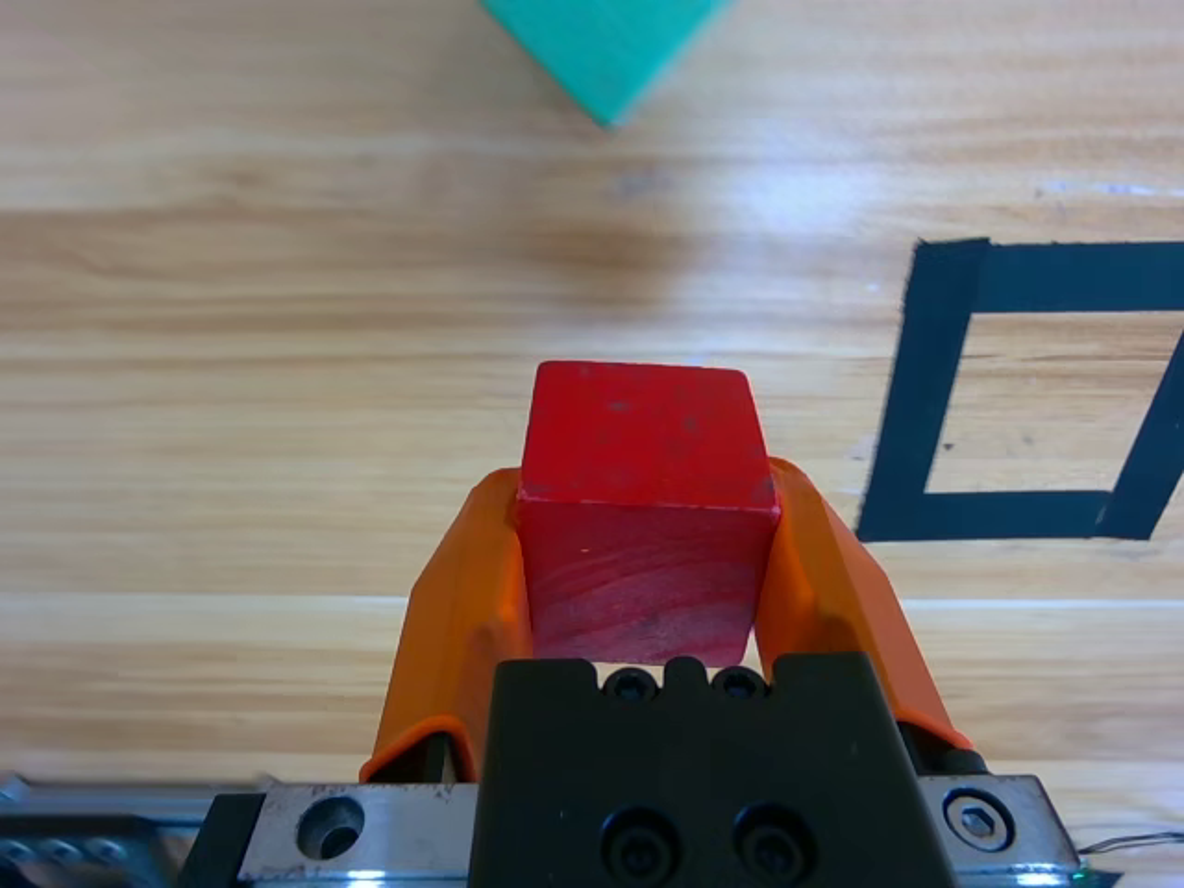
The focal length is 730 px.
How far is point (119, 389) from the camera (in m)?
0.226
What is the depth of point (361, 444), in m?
0.235
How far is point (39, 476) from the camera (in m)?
0.244
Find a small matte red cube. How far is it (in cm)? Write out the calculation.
Pixel: (648, 498)
Edge pixels: (518, 508), (776, 520)
Size in pixels = √((776 − 518)² + (520 − 508)²) = 258 px
Real size ≈ 4.1 cm
Distance = focal length × real size / size in pixels = 730 × 4.1 / 258 = 11.6 cm
